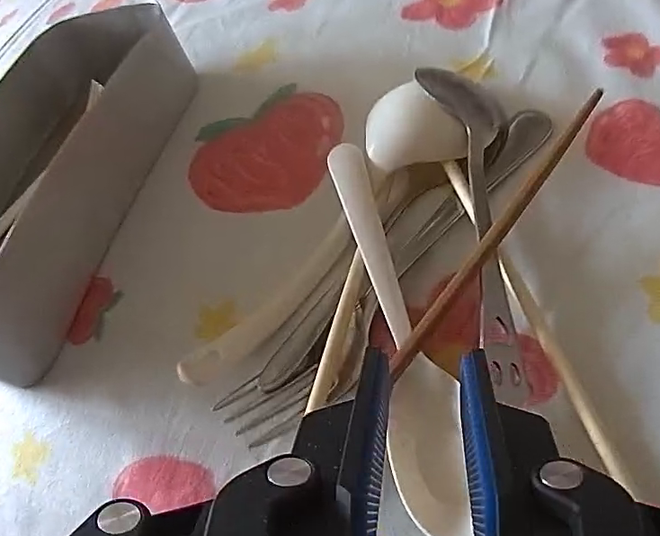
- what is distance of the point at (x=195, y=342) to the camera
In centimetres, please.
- I'd say 21.5 cm.
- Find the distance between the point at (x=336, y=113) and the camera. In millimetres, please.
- About 259 mm.
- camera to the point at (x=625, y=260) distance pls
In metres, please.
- Somewhere near 0.178 m.
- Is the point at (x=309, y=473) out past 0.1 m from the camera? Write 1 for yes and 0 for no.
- 0
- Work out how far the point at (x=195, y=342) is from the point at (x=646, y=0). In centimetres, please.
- My estimate is 29.0 cm.
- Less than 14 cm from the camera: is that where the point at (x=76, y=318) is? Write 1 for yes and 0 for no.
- 0
